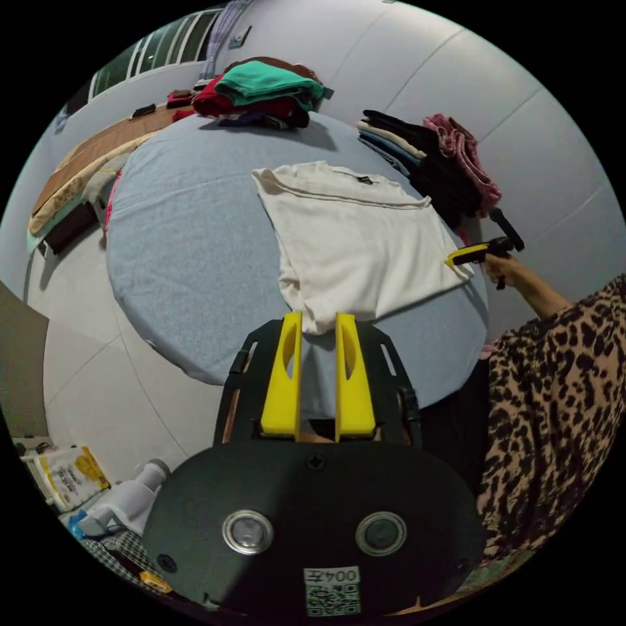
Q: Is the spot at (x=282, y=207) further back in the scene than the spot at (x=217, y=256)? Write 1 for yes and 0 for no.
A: 1
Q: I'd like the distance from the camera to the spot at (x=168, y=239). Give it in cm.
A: approx. 18 centimetres
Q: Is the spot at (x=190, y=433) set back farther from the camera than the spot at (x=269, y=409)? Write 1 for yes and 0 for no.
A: 1
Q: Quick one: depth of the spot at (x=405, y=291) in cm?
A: approx. 28 centimetres
